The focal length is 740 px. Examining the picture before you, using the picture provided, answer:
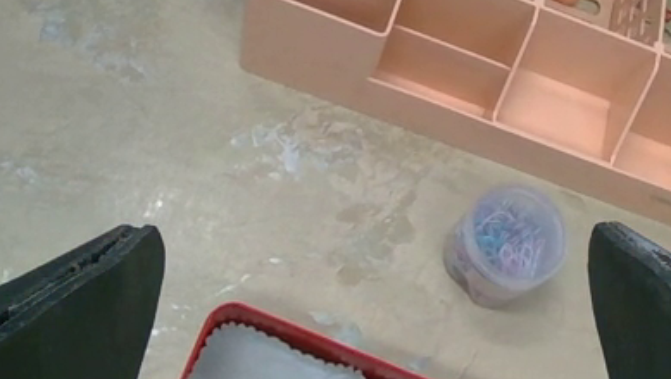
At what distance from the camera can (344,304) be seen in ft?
1.42

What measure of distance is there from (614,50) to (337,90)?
17.4 cm

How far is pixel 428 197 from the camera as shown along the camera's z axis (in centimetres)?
46.6

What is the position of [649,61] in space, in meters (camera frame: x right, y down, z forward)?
(0.191, -0.077, 0.429)

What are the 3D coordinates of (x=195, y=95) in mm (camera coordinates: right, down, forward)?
(-86, -59, 471)

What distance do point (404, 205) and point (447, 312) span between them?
7.0cm

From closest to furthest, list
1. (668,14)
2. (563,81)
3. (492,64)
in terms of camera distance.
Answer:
(492,64)
(563,81)
(668,14)

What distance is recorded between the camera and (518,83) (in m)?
0.48

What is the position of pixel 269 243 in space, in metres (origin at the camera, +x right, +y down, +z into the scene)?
(-0.036, 0.030, 0.441)

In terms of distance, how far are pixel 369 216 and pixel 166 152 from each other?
0.418ft

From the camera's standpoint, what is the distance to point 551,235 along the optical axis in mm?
414

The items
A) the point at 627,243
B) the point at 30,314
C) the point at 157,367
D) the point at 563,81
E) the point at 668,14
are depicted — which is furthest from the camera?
the point at 668,14

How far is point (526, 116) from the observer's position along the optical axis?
1.557 ft

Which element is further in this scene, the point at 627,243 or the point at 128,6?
the point at 128,6

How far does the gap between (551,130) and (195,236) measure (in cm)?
23.2

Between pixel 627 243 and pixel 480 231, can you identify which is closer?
pixel 627 243

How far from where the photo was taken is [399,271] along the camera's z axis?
445mm

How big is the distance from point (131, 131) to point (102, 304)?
0.34 metres

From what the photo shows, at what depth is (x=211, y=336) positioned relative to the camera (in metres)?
0.40

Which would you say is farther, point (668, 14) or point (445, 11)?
point (668, 14)

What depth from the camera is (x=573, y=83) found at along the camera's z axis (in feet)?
1.56

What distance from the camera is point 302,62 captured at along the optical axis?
456 millimetres

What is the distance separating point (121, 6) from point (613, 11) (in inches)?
13.93
